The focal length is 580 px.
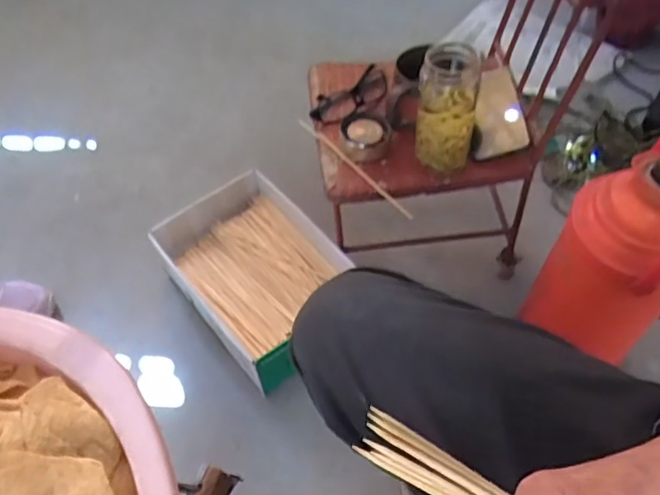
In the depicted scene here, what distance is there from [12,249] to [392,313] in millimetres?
815

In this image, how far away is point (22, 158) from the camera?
3.360 ft

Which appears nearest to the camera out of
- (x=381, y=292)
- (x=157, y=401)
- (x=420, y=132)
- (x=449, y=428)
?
(x=449, y=428)

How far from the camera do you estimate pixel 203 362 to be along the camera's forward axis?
842mm

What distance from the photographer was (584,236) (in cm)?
64.5

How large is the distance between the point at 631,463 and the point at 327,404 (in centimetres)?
22.0

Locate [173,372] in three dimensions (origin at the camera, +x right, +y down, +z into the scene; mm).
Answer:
(-229, 184, 839)

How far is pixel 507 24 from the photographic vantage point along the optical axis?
111.9 centimetres

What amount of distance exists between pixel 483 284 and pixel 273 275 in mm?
354

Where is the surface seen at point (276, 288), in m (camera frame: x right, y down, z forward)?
(-0.080, 0.062, 0.864)

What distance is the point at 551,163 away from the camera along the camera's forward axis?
1104 millimetres

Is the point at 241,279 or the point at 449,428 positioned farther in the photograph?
the point at 241,279

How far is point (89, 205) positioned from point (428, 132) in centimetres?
63.6

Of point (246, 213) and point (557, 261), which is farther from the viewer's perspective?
point (246, 213)

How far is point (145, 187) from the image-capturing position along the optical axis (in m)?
1.066

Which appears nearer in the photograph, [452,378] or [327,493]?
[452,378]

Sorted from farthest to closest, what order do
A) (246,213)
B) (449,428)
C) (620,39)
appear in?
1. (620,39)
2. (246,213)
3. (449,428)

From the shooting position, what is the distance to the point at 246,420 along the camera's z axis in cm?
79.8

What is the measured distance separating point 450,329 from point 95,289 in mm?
721

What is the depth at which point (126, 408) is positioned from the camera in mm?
370

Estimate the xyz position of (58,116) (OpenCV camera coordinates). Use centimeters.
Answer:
(-65.7, -31.5, 141.8)

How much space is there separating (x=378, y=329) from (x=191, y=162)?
75.5 cm

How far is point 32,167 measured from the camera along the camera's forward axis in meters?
1.020
